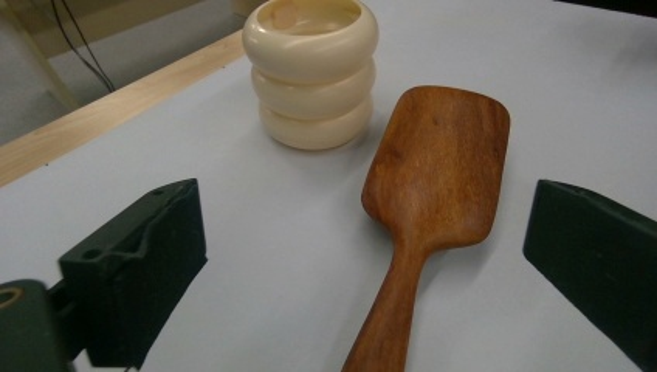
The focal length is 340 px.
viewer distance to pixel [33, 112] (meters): 1.603
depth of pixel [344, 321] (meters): 0.200
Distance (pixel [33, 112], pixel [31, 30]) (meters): 0.652
